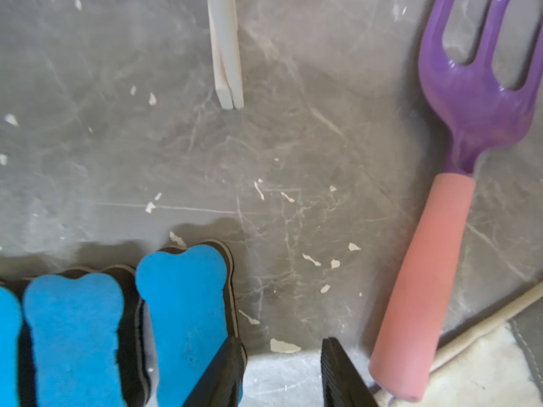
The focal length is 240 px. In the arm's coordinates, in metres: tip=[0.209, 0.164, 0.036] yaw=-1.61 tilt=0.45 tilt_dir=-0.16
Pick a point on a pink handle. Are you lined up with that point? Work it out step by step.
Pink handle: pixel (408, 337)
Spot straight below the gripper: (274, 315)
Error right in the picture ≈ 0.063 m
Error up in the picture ≈ -0.005 m
Picture right, in the arm's axes = (cos(yaw), sin(yaw)) = (cos(-1.61), sin(-1.61)) = (-0.039, -0.999)
Picture up, in the arm's axes = (-sin(yaw), cos(yaw)) = (0.999, -0.039)
Move = error right × picture right + error up × picture up = 0.063 × (-0.039, -0.999) + (-0.005) × (0.999, -0.039) = (-0.007, -0.063) m
New position = tip + move = (0.209, 0.164) + (-0.007, -0.063) = (0.202, 0.101) m
Length of the move = √((-0.007)² + (-0.063)²) = 0.063 m
Lined up (within 0.02 m)? 0.063 ≥ 0.02, so no
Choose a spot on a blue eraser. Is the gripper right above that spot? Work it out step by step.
Blue eraser: pixel (183, 281)
Spot straight below the gripper: (274, 315)
Error right in the picture ≈ -0.041 m
Error up in the picture ≈ 0.023 m
Picture right, in the arm's axes = (cos(yaw), sin(yaw)) = (cos(-1.61), sin(-1.61)) = (-0.039, -0.999)
Picture up, in the arm's axes = (-sin(yaw), cos(yaw)) = (0.999, -0.039)
Move = error right × picture right + error up × picture up = -0.041 × (-0.039, -0.999) + 0.023 × (0.999, -0.039) = (0.025, 0.040) m
New position = tip + move = (0.209, 0.164) + (0.025, 0.040) = (0.234, 0.204) m
Length of the move = √(0.025² + 0.040²) = 0.047 m
Lined up (within 0.02 m)? 0.047 ≥ 0.02, so no
